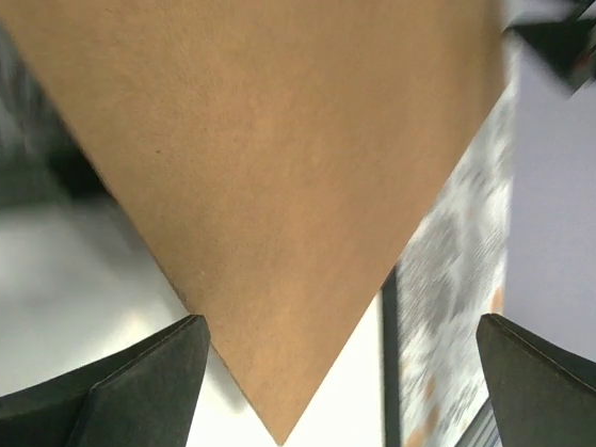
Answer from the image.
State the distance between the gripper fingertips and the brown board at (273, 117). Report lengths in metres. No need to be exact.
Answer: Close to 0.10 metres.
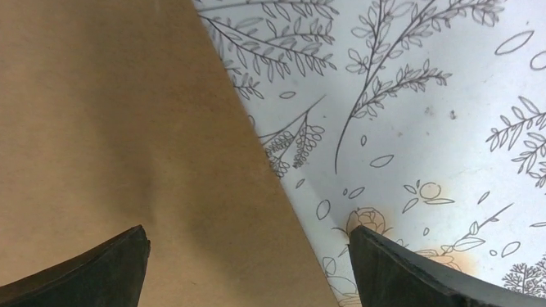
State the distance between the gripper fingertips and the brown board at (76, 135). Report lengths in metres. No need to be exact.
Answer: Close to 0.08 metres.
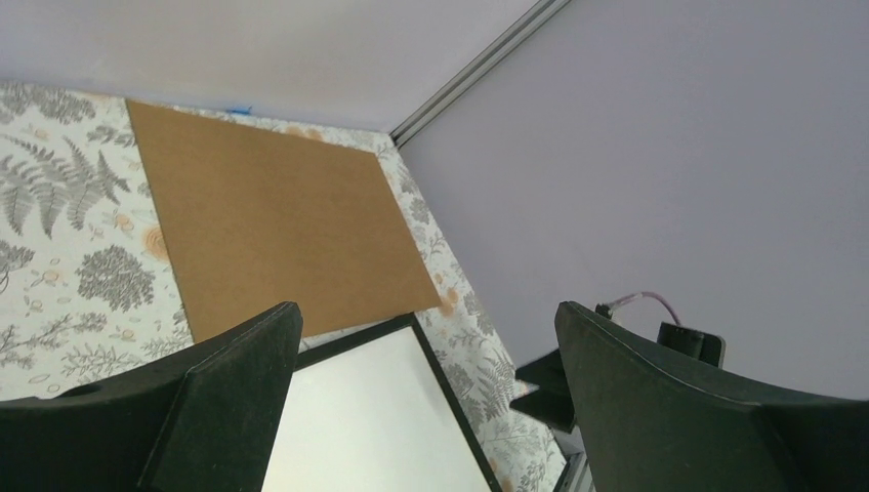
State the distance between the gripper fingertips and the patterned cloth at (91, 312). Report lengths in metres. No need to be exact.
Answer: Close to 0.35 metres.
